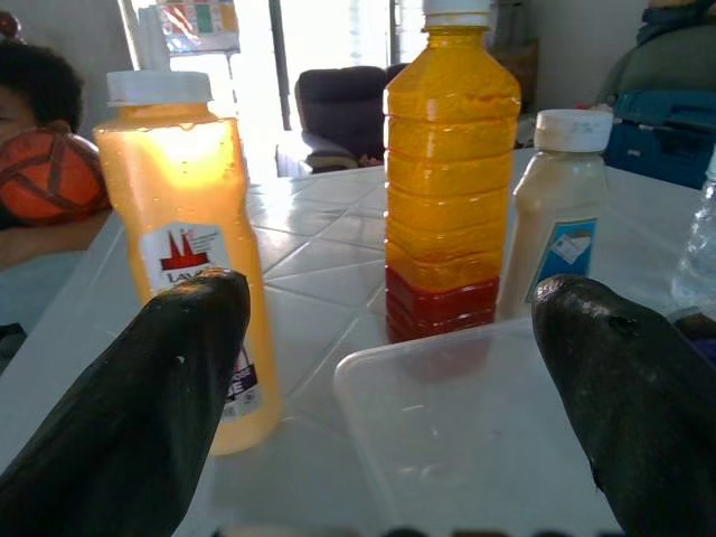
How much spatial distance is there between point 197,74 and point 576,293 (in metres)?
0.162

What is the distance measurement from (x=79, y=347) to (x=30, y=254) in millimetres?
643

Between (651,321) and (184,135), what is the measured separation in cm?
15.8

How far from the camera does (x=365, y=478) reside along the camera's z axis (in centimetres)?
20.6

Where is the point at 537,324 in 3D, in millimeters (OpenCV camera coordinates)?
(37, 12, 97)

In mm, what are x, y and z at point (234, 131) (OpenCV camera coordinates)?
(-52, -55, 183)

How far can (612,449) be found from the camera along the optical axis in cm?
7.1

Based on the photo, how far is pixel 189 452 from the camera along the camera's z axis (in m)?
0.070

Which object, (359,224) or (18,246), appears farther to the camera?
(18,246)

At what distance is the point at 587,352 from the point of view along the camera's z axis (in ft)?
0.252

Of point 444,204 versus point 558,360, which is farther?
point 444,204

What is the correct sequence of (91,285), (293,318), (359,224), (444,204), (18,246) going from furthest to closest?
(18,246)
(359,224)
(91,285)
(293,318)
(444,204)

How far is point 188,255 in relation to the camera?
0.178 m

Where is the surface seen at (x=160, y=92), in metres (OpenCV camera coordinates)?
(-0.075, -0.065, 0.168)

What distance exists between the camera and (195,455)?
72 mm

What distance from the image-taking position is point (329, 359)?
0.959 ft

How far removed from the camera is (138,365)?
0.062 metres

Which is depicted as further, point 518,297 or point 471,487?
point 518,297

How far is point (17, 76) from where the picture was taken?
0.874 m

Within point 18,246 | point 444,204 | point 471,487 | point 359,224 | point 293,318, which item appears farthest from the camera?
point 18,246

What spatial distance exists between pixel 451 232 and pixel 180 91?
14.1cm

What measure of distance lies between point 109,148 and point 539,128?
226mm

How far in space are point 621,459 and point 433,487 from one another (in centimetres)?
14.7
